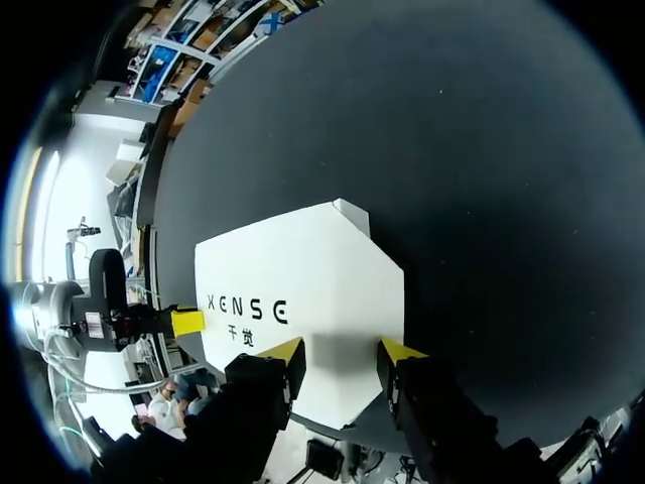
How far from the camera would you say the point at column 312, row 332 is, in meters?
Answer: 0.113
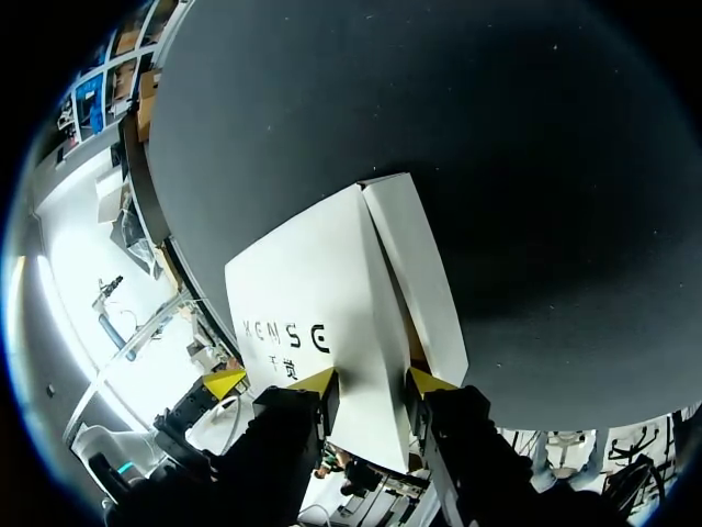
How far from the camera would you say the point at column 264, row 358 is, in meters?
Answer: 0.168
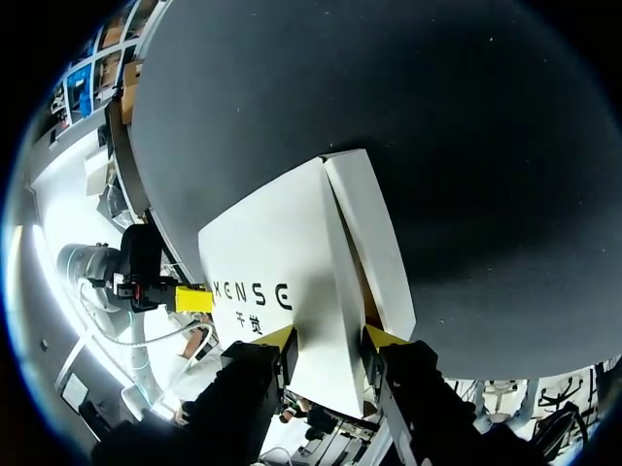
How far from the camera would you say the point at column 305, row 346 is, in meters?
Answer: 0.108
